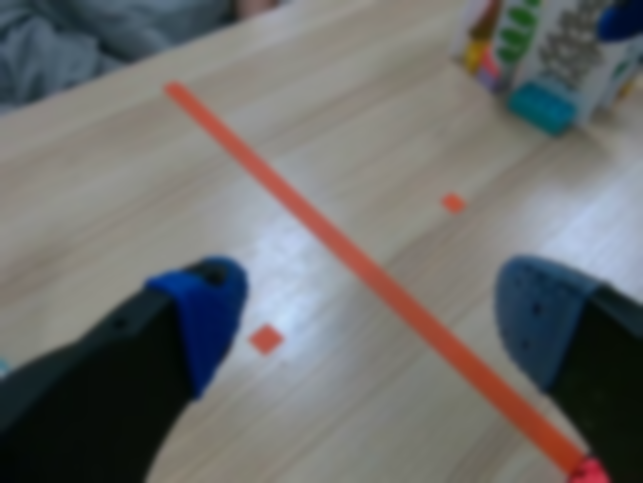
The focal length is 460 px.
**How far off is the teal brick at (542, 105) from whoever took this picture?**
Looks like 19.4 inches.

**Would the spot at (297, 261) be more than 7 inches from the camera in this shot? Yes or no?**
Yes.

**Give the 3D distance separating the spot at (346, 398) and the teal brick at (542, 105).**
15.2 inches

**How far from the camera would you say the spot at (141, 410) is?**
3.4 inches, roughly.

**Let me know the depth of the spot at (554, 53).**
Its depth is about 18.6 inches.

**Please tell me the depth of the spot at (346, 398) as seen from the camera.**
12.6 inches.

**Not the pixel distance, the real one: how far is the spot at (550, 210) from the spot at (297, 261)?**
Roughly 9.8 inches.

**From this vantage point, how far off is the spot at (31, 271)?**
I'd estimate 15.0 inches.

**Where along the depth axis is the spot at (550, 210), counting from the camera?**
16.9 inches.

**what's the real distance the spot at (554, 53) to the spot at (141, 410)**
I'd say 20.8 inches.

